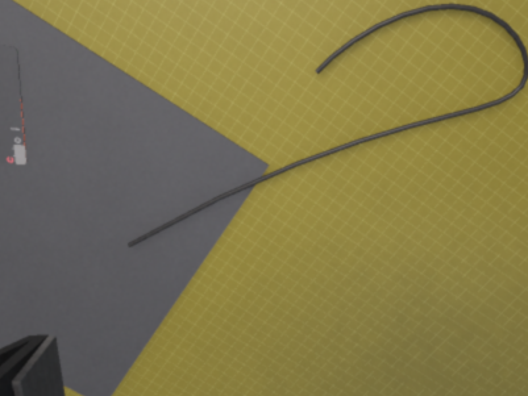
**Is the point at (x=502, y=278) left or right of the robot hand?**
right

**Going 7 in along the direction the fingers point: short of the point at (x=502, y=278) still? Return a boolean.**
true

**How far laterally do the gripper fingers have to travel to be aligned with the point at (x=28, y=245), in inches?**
left: 8.4 in

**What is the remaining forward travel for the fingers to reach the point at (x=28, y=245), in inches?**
11.8 in

